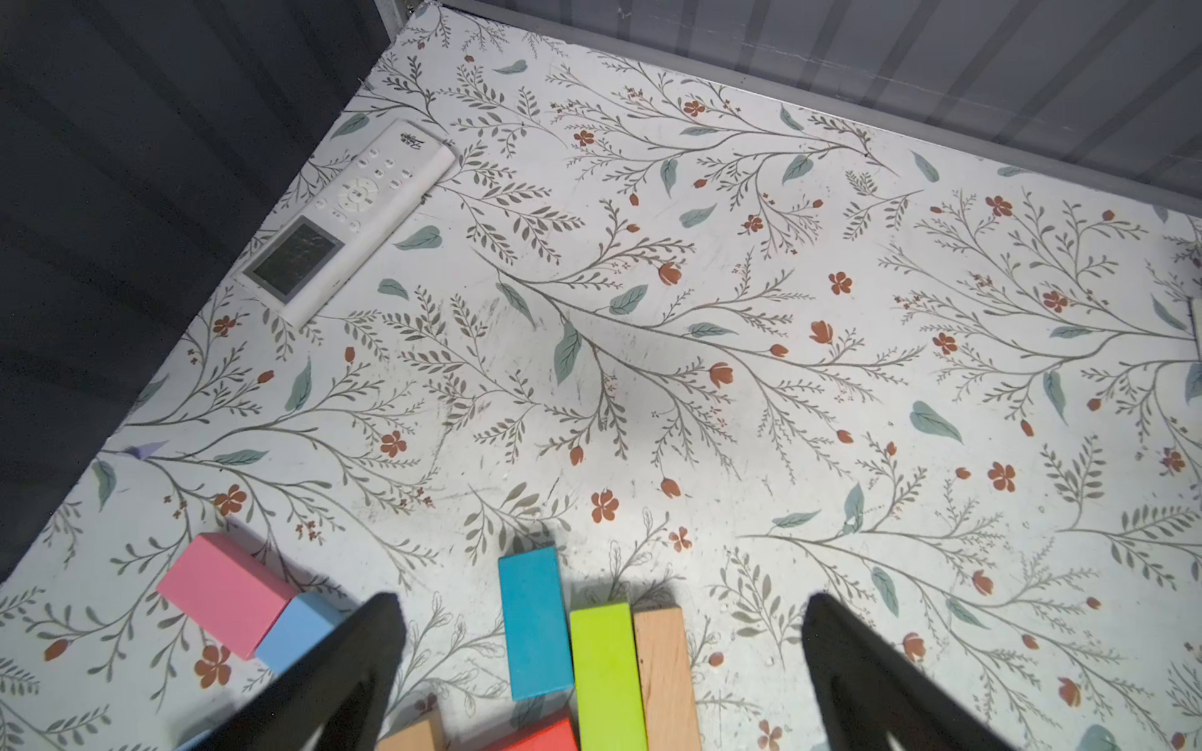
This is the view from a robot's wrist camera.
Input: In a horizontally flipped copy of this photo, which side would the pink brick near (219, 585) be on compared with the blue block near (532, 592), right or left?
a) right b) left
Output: a)
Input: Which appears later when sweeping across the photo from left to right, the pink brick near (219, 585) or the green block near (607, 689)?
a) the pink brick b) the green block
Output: b)
